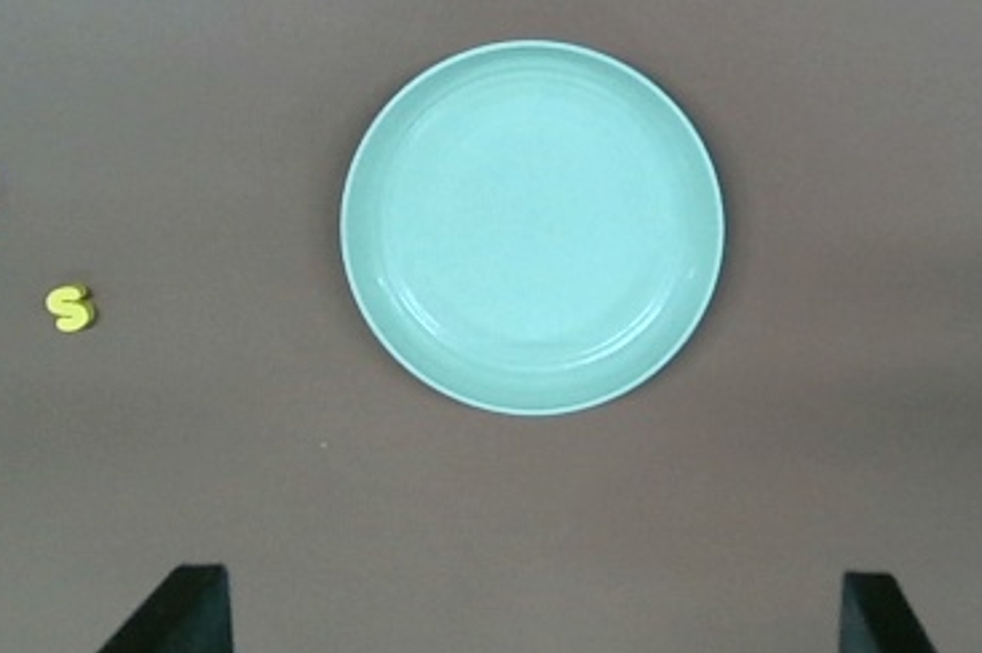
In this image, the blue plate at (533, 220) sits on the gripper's left.
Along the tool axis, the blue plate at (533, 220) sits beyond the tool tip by 39.7 centimeters.
